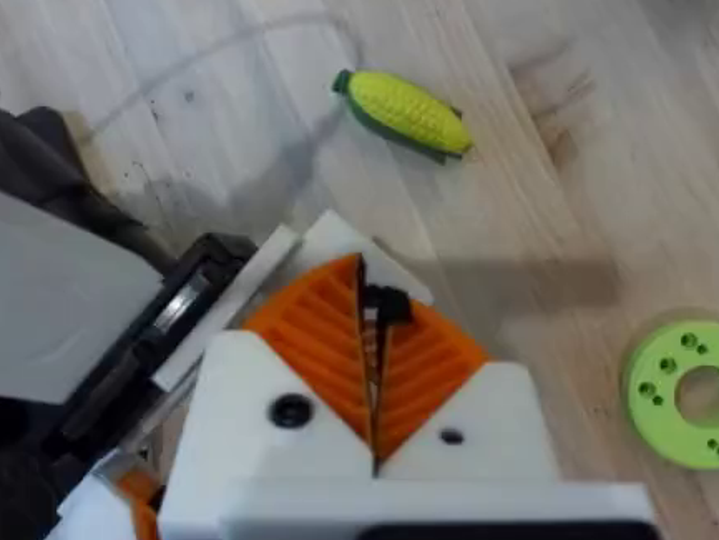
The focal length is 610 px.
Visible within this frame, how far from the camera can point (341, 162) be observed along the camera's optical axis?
0.400m

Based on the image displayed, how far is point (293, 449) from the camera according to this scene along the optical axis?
0.126 metres

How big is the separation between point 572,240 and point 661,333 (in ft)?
0.251

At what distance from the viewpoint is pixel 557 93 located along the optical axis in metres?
0.386

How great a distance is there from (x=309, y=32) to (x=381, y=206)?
0.415ft

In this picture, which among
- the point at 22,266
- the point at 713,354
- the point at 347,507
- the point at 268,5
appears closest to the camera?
the point at 347,507

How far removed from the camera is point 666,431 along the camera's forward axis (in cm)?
36.3

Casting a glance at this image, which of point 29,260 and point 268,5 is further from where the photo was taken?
point 268,5

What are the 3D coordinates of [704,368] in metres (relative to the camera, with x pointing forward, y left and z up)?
(0.374, -0.213, -0.060)

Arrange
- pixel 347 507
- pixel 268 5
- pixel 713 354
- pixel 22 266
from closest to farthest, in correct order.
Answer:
pixel 347 507 → pixel 22 266 → pixel 713 354 → pixel 268 5

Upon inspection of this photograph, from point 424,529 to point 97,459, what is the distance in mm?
171

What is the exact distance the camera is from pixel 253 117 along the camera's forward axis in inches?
15.97

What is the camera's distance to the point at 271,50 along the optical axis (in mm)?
404

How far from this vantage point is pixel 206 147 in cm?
40.9

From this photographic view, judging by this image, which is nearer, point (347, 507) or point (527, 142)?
point (347, 507)

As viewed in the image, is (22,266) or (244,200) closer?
(22,266)

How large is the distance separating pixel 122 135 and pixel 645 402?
0.378 metres

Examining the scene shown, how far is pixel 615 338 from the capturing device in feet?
1.259

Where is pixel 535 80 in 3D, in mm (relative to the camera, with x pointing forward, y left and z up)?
(387, -113, 122)

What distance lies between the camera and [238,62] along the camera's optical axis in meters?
0.406

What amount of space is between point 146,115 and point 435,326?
0.314m

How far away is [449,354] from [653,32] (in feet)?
1.041

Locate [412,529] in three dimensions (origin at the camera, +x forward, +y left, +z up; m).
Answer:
(0.103, -0.009, -0.043)
